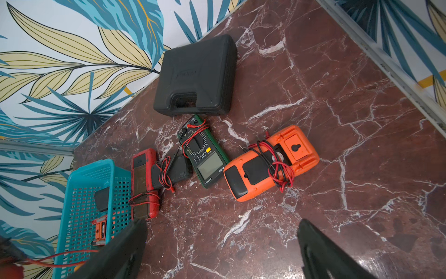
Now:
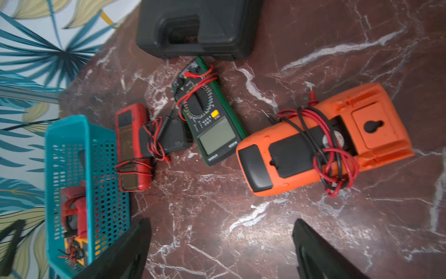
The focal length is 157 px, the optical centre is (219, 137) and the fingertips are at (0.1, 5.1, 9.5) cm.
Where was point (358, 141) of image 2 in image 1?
[290, 157]
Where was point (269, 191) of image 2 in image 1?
[246, 195]
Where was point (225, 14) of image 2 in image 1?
[211, 92]
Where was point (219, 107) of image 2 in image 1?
[211, 145]
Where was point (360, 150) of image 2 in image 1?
[292, 161]
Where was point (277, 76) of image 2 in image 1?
[247, 124]
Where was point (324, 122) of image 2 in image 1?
[271, 147]
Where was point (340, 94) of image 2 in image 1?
[278, 131]
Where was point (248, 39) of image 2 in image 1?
[226, 103]
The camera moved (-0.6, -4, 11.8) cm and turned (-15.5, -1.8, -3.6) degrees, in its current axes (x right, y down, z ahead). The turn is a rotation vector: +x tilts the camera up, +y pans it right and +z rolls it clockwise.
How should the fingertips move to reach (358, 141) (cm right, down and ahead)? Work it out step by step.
Same point in image 1: (290, 157)
Lens distortion: small
Corrected for the turn = (290, 157) rotated by (15.5, 1.8, 3.6) degrees = (296, 119)
Disparity in x = 296 − 358 = -62 px
Pixels from centre = 296 − 219 = 77 px
Depth = (focal length × move right − pixels from centre × move ahead) / disparity = (157 × (-0.6) − 77 × 11.8) / (-62) = (-94.2 − 908.6) / (-62) = -1002.8 / (-62) = 16.2 cm
Right of the camera = (x − centre x) × depth / focal length = (358 − 219) × 16.2 / 157 = 14.3 cm
Down from the camera = (y − centre y) × depth / focal length = (141 − 137) × 16.2 / 157 = 0.4 cm
Offset = (right, down, depth) − fingertips = (14.3, 0.4, 16.2) − (0.1, 5.1, 9.5) = (14.2, -4.7, 6.7) cm
Between the fingers? no
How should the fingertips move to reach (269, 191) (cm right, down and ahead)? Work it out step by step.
Same point in image 1: (246, 195)
Lens distortion: small
Corrected for the turn = (246, 195) rotated by (15.5, 1.8, 3.6) degrees = (247, 152)
Disparity in y = 152 − 191 = -39 px
Pixels from centre = 152 − 137 = 15 px
Depth = (focal length × move down − pixels from centre × move ahead) / disparity = (157 × (-4) − 15 × 11.8) / (-39) = (-628 − 177) / (-39) = -805 / (-39) = 20.6 cm
Right of the camera ≈ 6.6 cm
Down from the camera ≈ 6.6 cm
Offset = (right, down, depth) − fingertips = (6.6, 6.6, 20.6) − (0.1, 5.1, 9.5) = (6.5, 1.5, 11.1) cm
Between the fingers? no
